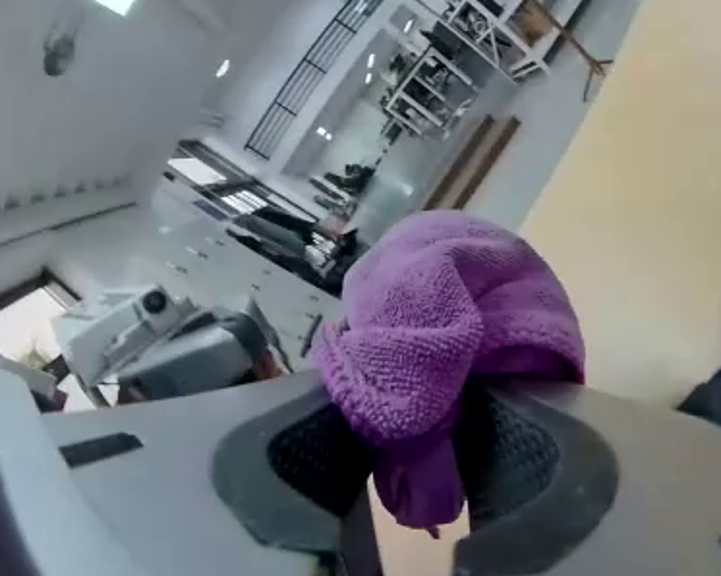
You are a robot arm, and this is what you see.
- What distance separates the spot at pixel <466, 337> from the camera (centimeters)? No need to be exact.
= 8
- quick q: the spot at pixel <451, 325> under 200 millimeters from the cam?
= Yes
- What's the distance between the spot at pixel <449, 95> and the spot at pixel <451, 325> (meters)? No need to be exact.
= 3.99
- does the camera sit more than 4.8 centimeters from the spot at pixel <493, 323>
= Yes
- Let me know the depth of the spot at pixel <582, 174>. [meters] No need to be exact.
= 0.22
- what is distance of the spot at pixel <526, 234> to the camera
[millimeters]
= 269
